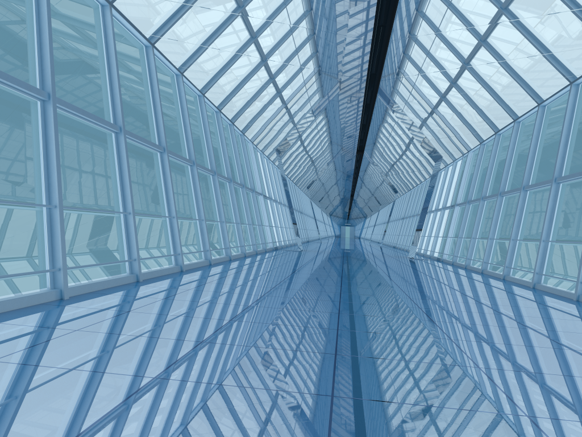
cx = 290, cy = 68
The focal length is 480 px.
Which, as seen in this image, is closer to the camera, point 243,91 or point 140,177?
point 243,91

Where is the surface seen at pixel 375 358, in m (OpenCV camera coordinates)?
(0.61, 2.09, 3.47)

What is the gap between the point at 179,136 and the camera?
1200 inches

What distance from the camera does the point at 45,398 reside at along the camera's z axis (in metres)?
2.34

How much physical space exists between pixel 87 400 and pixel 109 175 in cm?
3173

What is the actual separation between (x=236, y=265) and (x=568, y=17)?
8445 mm

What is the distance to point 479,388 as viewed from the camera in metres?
2.91

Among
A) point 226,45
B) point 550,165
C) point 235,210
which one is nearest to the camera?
point 226,45

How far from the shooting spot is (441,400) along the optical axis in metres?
2.65

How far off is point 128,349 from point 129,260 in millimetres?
3916

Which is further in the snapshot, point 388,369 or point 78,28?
point 78,28

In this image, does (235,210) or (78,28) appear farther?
(78,28)

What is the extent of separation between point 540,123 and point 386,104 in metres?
5.11

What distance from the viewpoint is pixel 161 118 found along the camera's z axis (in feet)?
32.4

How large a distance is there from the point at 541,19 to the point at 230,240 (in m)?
22.5

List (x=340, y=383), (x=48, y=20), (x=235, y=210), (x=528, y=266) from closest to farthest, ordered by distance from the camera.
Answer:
(x=340, y=383) < (x=48, y=20) < (x=235, y=210) < (x=528, y=266)

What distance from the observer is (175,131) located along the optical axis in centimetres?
3089

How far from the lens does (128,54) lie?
38.4m

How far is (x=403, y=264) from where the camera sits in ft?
51.2

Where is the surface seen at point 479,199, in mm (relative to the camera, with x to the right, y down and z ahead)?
(6505, 4520, 16614)

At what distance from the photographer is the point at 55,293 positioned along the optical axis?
506cm

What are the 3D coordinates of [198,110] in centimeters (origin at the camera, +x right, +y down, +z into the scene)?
(-626, 282, 3260)

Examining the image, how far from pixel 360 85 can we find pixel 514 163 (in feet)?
82.3
